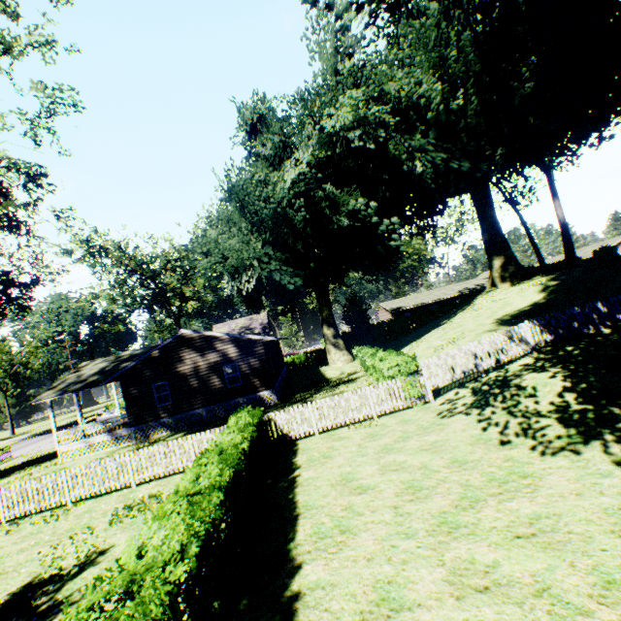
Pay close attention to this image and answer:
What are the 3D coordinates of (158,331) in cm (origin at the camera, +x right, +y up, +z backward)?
(-2127, -292, -4350)

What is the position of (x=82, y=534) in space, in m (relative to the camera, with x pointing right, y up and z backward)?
(-6.90, -6.79, -9.42)

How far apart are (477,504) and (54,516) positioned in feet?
47.1

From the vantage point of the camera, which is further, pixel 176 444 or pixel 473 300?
pixel 473 300

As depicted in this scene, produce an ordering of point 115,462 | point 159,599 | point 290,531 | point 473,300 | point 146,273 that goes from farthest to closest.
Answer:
1. point 146,273
2. point 473,300
3. point 115,462
4. point 290,531
5. point 159,599

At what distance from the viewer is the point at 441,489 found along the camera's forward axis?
6938 mm

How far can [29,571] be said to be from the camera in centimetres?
809

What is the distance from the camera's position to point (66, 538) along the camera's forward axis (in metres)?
9.45

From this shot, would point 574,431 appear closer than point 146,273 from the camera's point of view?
Yes

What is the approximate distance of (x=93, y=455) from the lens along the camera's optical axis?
818 inches

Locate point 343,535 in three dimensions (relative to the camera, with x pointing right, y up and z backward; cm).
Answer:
(68, -454, -627)

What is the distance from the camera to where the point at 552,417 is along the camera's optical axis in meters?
8.95

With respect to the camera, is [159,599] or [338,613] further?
[338,613]

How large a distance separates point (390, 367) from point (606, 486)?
814 cm

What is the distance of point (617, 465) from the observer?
20.4ft

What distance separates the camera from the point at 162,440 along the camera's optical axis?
19734 millimetres

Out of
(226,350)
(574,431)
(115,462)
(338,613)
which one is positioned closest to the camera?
(338,613)

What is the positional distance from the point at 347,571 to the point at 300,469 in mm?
4812

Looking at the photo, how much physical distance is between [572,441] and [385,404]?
640cm

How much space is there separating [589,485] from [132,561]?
25.8ft

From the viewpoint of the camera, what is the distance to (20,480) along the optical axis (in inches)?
746

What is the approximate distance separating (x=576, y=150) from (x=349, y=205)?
725 inches

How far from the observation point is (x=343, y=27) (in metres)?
7.85
